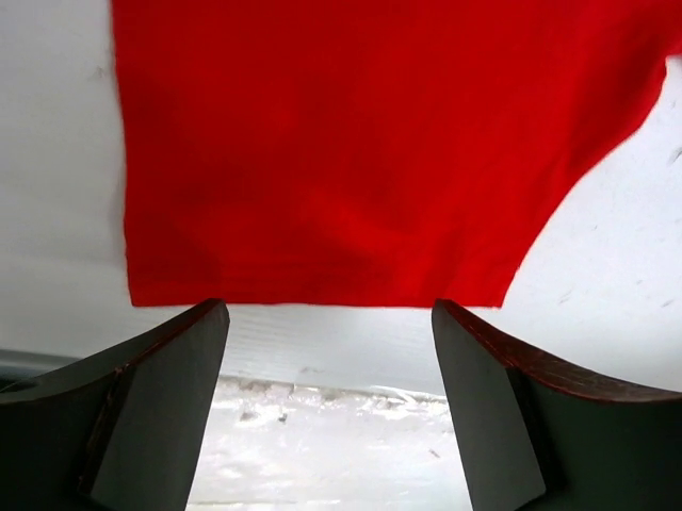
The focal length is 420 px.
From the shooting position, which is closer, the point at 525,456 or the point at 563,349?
the point at 525,456

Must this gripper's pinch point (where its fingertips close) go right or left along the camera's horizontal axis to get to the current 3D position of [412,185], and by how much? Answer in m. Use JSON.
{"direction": "right", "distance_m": 0.031}

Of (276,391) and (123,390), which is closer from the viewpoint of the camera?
(123,390)

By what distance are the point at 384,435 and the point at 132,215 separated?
0.209m

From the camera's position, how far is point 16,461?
5.6 cm

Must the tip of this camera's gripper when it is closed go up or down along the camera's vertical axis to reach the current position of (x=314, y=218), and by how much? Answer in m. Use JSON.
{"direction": "up", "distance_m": 0.032}

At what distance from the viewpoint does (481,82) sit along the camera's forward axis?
0.437 ft

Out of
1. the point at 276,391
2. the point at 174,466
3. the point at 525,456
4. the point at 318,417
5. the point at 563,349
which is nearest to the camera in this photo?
the point at 525,456

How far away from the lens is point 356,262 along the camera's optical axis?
170 mm

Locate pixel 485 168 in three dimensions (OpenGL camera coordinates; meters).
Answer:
(0.053, 0.035, -0.155)

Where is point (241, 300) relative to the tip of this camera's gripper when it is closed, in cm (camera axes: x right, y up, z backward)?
(-3.6, 0.0, -2.0)

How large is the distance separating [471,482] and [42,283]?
0.152m

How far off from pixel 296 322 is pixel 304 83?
0.103 m

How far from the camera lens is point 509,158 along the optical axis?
0.508 ft

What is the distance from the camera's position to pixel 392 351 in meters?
0.218

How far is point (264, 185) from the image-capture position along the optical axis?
0.138 meters

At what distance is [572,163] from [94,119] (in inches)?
6.56

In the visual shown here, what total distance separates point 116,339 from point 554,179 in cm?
18.9

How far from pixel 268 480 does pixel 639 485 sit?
26.1 cm

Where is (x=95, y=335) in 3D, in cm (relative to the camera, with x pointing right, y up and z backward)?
(-9.9, -3.0, -16.5)

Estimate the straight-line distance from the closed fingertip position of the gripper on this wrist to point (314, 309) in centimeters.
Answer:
3.6

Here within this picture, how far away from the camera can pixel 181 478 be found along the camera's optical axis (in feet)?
0.352

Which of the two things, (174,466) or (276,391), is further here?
(276,391)

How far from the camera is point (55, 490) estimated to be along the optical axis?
65 millimetres

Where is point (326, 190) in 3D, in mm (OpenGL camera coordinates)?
(-6, 25, -145)

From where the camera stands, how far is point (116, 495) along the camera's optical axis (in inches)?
3.09

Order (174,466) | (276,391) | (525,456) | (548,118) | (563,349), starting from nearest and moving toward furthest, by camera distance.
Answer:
(525,456), (174,466), (548,118), (276,391), (563,349)
